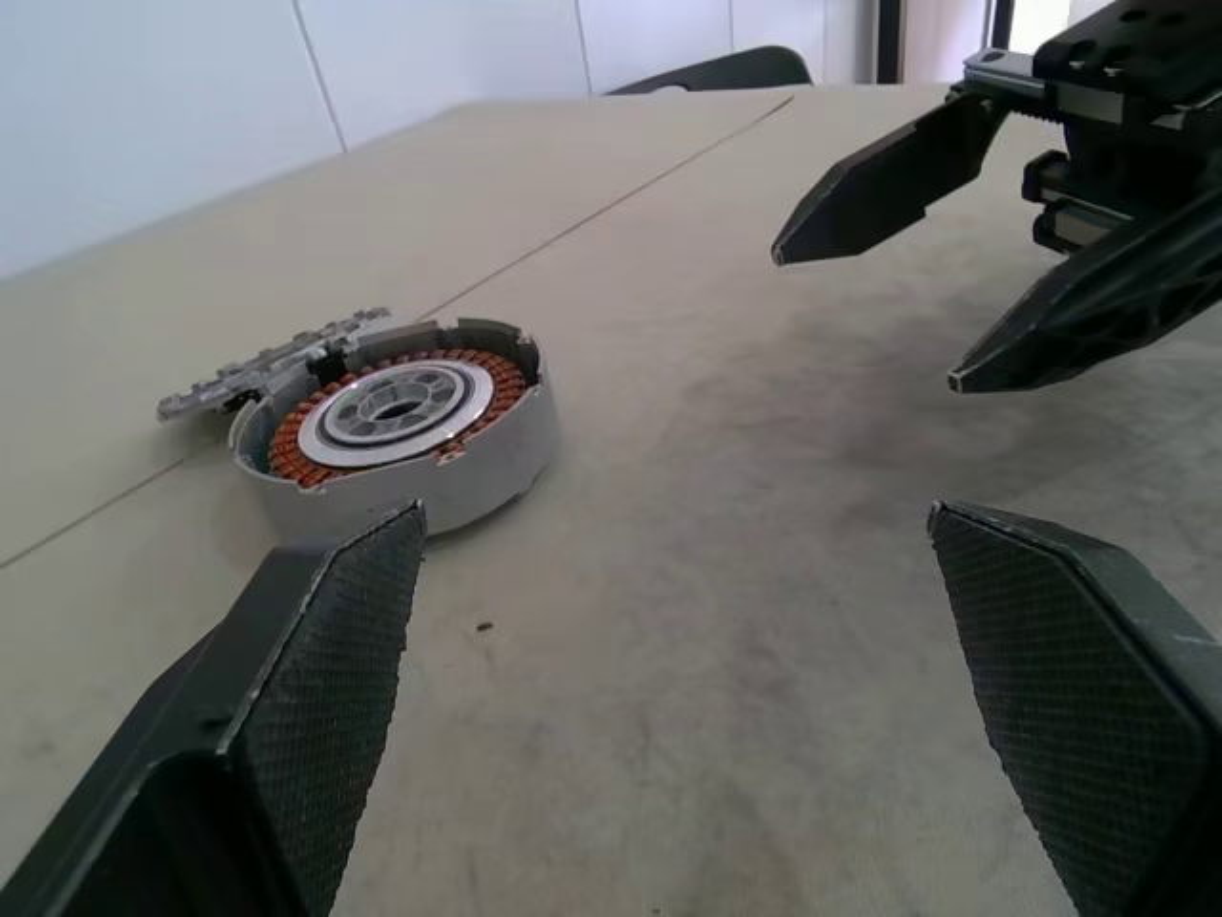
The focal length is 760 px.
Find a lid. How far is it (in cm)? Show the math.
Location: (239, 381)
Edges: (159, 418), (389, 315)
Span in the image = √((389 − 159)² + (418 − 315)²) = 252 px
True span ≈ 9.1 cm
Depth = focal length × true span ÷ span in the image = 760 × 9.1 ÷ 252 = 27.4 cm
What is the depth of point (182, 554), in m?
0.220
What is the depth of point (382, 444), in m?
0.205
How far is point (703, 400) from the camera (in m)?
0.233
